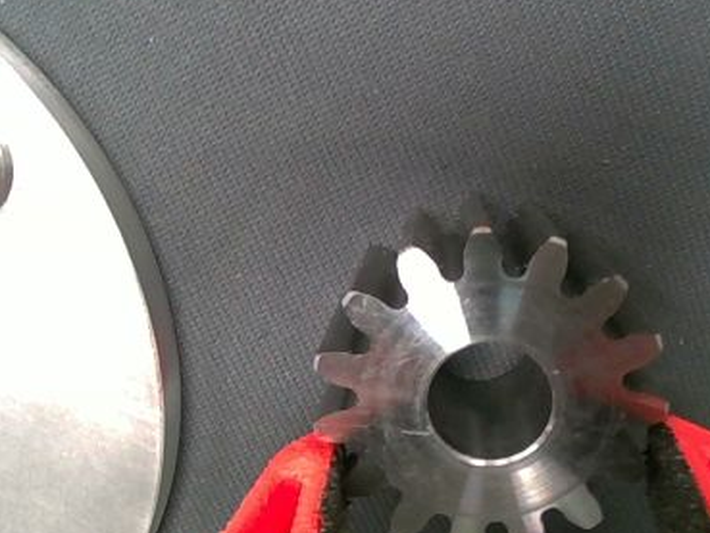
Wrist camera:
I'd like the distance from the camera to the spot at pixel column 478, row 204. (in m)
About 0.100 metres
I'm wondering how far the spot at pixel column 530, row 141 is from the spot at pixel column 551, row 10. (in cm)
About 1.8 centimetres
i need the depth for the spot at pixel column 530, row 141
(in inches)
About 4.0 inches
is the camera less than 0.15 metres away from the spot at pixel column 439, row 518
Yes
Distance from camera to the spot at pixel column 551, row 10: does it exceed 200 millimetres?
No
